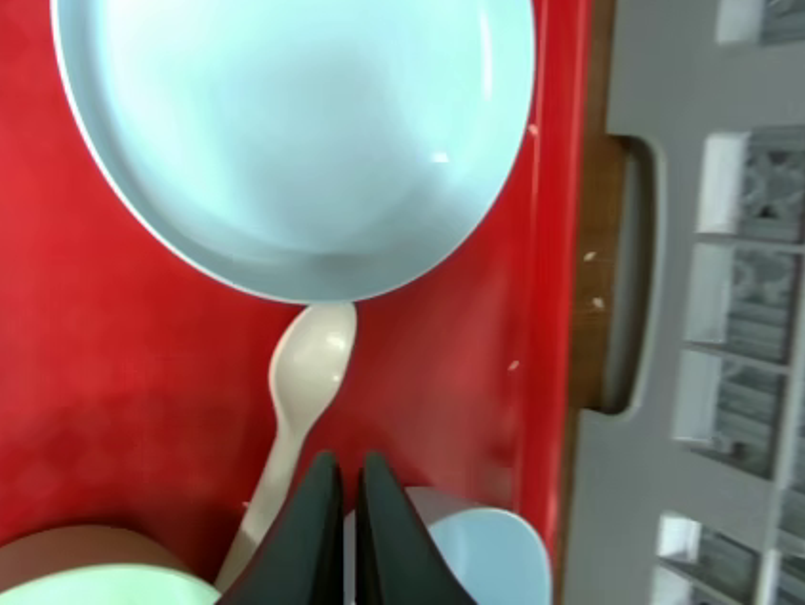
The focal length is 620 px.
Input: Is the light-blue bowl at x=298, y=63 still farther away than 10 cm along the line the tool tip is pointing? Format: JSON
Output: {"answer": true}
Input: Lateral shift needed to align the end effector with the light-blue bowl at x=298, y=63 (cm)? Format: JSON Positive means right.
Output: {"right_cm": -2.1}
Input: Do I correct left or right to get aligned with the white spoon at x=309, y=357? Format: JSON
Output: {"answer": "left"}
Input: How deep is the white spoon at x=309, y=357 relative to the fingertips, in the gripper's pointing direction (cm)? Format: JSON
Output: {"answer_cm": 12.9}
